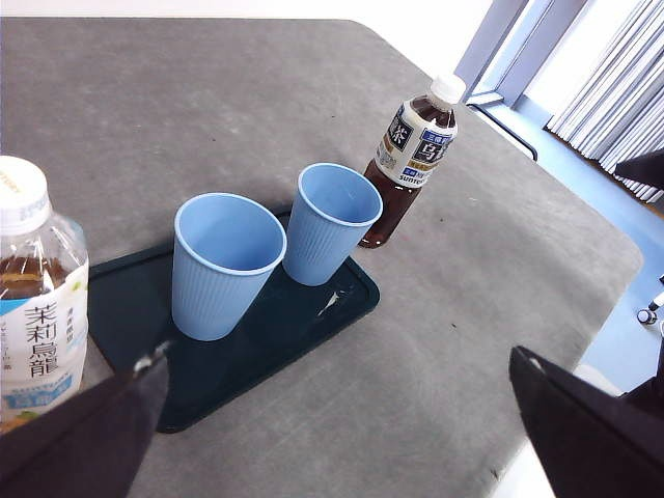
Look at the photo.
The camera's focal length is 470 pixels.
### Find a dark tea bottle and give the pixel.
(410, 167)

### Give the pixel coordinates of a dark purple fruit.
No dark purple fruit in view, so I can't say.

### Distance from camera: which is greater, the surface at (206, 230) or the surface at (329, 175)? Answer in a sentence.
When the surface at (206, 230) and the surface at (329, 175) are compared by camera distance, the farther is the surface at (329, 175).

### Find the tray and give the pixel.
(312, 323)

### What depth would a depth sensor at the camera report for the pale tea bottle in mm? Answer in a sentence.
The distance between the lens and the pale tea bottle is 202 millimetres.

